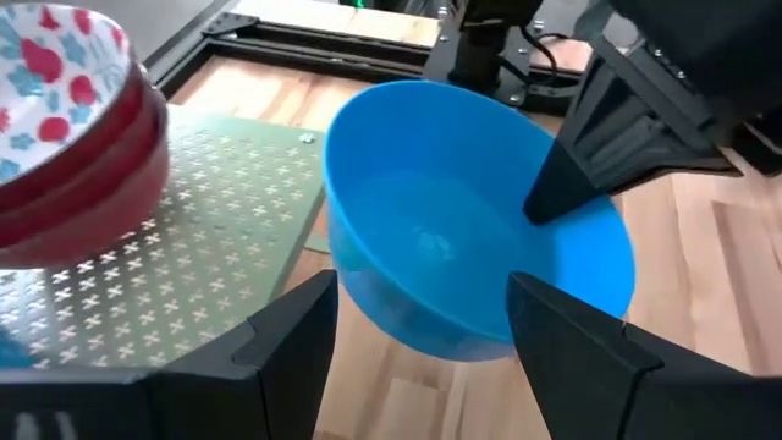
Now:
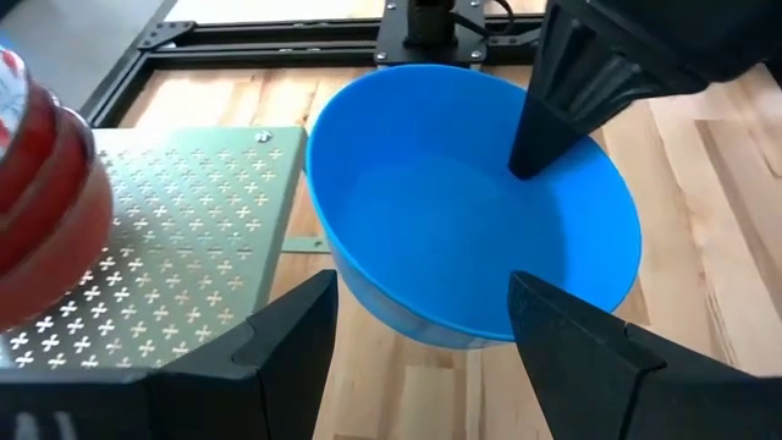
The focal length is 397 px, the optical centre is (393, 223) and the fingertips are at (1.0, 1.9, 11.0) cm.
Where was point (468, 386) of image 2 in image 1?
[448, 409]
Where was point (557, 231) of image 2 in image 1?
[558, 278]
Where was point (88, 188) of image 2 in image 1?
[155, 157]
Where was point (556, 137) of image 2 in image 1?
[574, 185]
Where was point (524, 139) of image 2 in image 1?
[543, 182]
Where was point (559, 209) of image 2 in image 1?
[560, 258]
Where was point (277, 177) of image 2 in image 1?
[315, 177]
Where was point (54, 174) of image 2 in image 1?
[132, 139]
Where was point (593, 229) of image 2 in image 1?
[590, 281]
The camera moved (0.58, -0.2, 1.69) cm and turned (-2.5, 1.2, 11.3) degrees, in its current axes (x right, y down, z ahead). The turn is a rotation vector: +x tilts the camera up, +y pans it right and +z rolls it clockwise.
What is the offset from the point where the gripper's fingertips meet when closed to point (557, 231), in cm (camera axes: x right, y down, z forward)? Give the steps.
Match in image 1: (558, 278)
Lens distortion: small
With the camera's turn undone = (558, 278) rotated by (2.5, -1.2, -11.3) degrees = (554, 228)
Parallax in x = 554 - 557 = -3 px, too small to triangulate
Depth by eye ≈ 15.6 cm
Right of the camera = (x - centre x) * depth / focal length = (557 - 393) * 15.6 / 397 = 6.4 cm
Down from the camera = (y - centre y) * depth / focal length = (231 - 223) * 15.6 / 397 = 0.3 cm
From the fingertips = (right, down, depth) - fingertips = (6.4, 0.3, 15.6) - (1.0, 1.9, 11.0) = (5.4, -1.6, 4.6) cm
Between the fingers? no
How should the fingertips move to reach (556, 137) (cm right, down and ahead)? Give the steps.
Match in image 1: (574, 185)
Lens distortion: small
With the camera's turn undone = (574, 185) rotated by (2.5, -1.2, -11.3) degrees = (553, 134)
Parallax in x = 553 - 556 = -3 px, too small to triangulate
Depth by eye ≈ 15.0 cm
Right of the camera = (x - centre x) * depth / focal length = (556 - 393) * 15.0 / 397 = 6.2 cm
Down from the camera = (y - centre y) * depth / focal length = (137 - 223) * 15.0 / 397 = -3.2 cm
From the fingertips = (right, down, depth) - fingertips = (6.2, -3.2, 15.0) - (1.0, 1.9, 11.0) = (5.2, -5.1, 4.0) cm
Between the fingers? no
